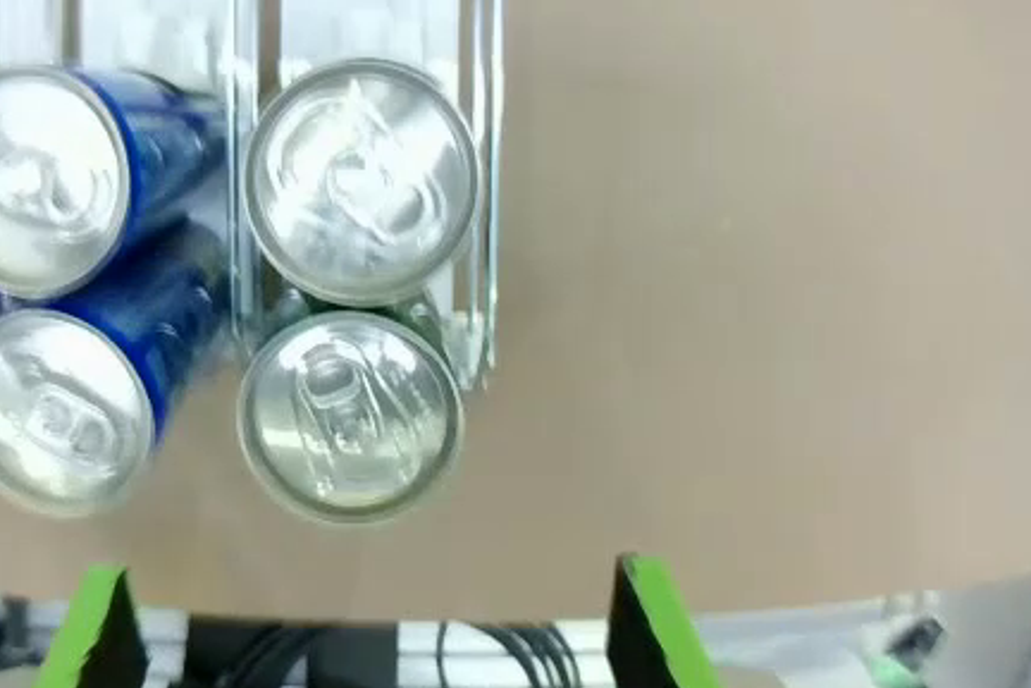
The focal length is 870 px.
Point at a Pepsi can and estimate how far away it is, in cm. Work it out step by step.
Location: (63, 166)
Opposite edges: (68, 290), (83, 70)
Size in pixels = sqrt((83 - 68)**2 + (290 - 70)**2) = 221 px
True size ~ 4.9 cm
Depth = focal length * true size / size in pixels = 870 * 4.9 / 221 = 19.3 cm
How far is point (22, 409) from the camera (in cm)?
19.3
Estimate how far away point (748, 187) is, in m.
0.32
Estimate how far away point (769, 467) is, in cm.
35.4
